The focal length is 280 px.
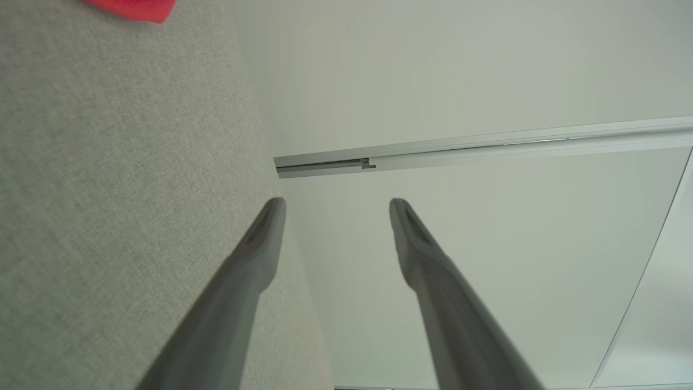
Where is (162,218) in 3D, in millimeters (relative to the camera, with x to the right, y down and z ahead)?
(-121, 15, 177)

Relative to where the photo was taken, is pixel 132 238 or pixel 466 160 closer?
pixel 132 238

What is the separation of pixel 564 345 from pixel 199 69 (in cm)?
134.1

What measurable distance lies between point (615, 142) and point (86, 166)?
928mm

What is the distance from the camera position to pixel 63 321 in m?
0.116

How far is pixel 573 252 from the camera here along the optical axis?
2.548 ft

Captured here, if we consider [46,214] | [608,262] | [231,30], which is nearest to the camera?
[46,214]

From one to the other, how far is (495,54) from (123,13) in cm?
63.4

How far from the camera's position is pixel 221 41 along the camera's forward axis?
0.900 feet

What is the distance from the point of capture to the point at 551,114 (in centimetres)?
60.5

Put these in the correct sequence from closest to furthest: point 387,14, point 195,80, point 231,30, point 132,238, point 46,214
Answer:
point 46,214 < point 132,238 < point 195,80 < point 231,30 < point 387,14

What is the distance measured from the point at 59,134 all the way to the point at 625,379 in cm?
176.5

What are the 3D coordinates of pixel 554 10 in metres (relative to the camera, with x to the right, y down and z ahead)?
(0.414, -0.367, 0.509)

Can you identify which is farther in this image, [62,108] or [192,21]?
[192,21]

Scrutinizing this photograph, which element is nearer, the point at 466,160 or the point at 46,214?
the point at 46,214

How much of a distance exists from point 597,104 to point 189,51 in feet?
2.601

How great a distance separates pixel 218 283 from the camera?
0.069m

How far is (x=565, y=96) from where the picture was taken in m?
0.585

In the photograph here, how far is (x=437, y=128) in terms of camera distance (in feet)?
2.096

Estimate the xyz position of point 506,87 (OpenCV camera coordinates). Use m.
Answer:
(0.351, -0.236, 0.587)

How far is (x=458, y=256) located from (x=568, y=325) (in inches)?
20.28

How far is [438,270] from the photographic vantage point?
2.88 inches

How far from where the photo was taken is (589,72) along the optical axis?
1.827 feet
